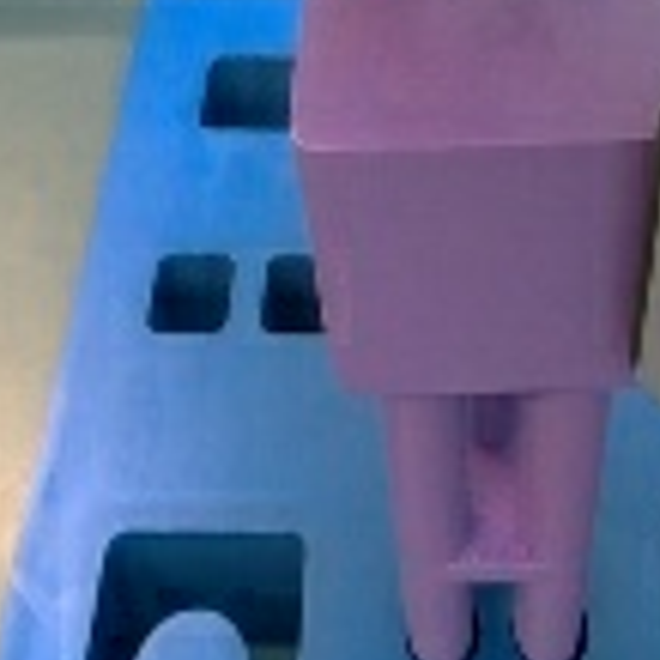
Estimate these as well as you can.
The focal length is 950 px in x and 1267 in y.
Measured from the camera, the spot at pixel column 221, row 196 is 12.0 inches away.
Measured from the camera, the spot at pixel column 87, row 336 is 11.1 inches away.
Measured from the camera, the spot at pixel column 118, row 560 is 9.9 inches away.
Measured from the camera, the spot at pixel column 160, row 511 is 9.9 inches away.
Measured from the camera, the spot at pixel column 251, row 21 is 13.6 inches away.
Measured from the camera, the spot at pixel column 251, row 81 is 13.4 inches away.
